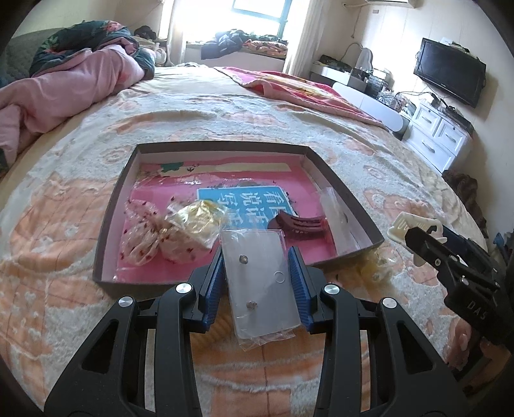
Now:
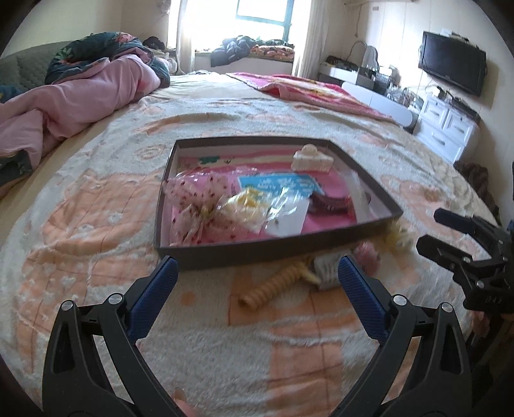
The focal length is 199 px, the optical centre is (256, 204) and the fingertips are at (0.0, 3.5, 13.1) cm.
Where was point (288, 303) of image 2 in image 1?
[234, 346]
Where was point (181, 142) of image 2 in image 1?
[142, 146]
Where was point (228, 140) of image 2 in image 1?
[194, 145]
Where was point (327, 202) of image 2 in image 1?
[295, 225]
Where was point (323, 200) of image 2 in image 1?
[290, 223]
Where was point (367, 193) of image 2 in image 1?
[344, 214]
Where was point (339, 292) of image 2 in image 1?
[296, 336]
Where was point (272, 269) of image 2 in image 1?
[221, 307]
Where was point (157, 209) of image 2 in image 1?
[101, 230]
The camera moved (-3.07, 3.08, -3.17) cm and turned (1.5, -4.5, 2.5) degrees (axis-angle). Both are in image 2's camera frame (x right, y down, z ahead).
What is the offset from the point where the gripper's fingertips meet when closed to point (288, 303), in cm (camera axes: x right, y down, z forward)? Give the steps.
In image 1: (234, 346)
Lens distortion: too large to triangulate
Depth ≈ 15.9 cm
Right of the camera ≈ 2.8 cm
Down from the camera ≈ 8.8 cm
Offset = (right, down, depth) - fingertips = (2.8, 8.8, 15.9) - (0.0, 3.5, 13.1) = (2.8, 5.3, 2.8) cm
If I closed now, would that point be between the fingertips? no
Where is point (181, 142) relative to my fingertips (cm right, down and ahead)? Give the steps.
In image 1: (142, 146)
Lens distortion: too large to triangulate
Depth ≈ 30.8 cm
Right of the camera ≈ -12.7 cm
Down from the camera ≈ -10.6 cm
Offset = (right, down, depth) - fingertips = (-12.7, -10.6, 30.8) - (0.0, 3.5, 13.1) = (-12.7, -14.1, 17.7) cm
If I closed now, would that point be between the fingertips? no
